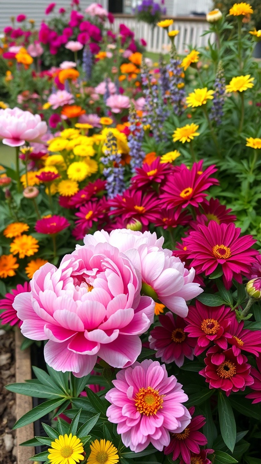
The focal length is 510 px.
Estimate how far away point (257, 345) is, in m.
0.531
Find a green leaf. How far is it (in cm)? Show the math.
Pixel: (226, 422)
Edge pixels: (221, 392), (232, 451)
Size in the image = √((232 - 221)² + (451 - 392)²) = 60 px
Actual size ≈ 6.6 cm
Depth = focal length · actual size / size in the image = 510 · 6.6 / 60 = 56.1 cm
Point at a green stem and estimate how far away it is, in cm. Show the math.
Pixel: (17, 170)
Edge pixels: (16, 147), (19, 193)
Size in the image = √((19 - 16)² + (193 - 147)²) = 46 px
Actual size ≈ 9.8 cm
Depth = focal length · actual size / size in the image = 510 · 9.8 / 46 = 108.7 cm
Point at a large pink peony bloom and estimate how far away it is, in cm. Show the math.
Pixel: (86, 309)
Edge pixels: (22, 330), (150, 298)
Size in the image = √((150 - 22)² + (330 - 298)²) = 132 px
Actual size ≈ 12.3 cm
Depth = focal length · actual size / size in the image = 510 · 12.3 / 132 = 47.5 cm
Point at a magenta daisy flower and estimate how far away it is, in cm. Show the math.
Pixel: (147, 405)
Edge pixels: (138, 363), (157, 449)
Size in the image = √((157 - 138)² + (449 - 363)²) = 88 px
Actual size ≈ 8.4 cm
Depth = focal length · actual size / size in the image = 510 · 8.4 / 88 = 48.7 cm
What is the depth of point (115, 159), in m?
1.005
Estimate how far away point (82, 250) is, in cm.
51.8
